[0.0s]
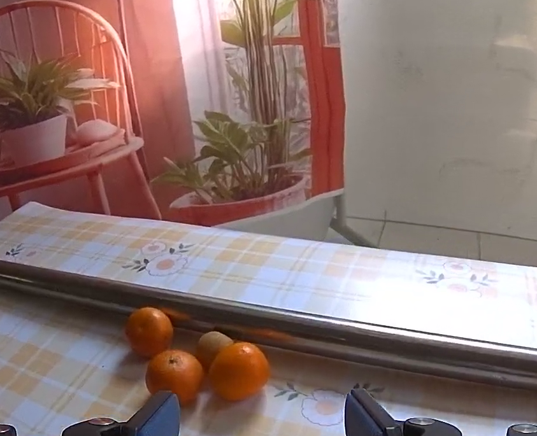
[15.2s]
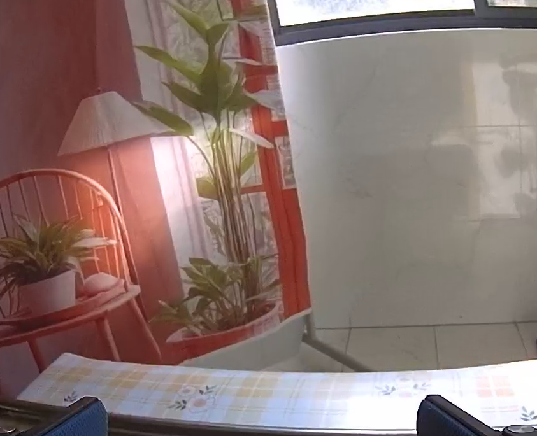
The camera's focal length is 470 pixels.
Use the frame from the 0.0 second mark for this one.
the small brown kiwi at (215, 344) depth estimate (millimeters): 306
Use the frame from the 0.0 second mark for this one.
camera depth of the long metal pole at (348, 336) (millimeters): 297
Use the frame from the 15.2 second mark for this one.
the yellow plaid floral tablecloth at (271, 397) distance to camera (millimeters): 582
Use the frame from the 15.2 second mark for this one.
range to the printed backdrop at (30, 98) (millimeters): 930
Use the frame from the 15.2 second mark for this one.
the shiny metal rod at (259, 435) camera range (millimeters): 476
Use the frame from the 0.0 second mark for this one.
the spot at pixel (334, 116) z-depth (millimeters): 1138
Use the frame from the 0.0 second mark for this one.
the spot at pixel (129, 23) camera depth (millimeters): 866
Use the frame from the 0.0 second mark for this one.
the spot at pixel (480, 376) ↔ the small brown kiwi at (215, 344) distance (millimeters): 175
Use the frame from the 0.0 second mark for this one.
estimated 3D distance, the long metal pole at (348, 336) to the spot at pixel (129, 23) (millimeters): 808
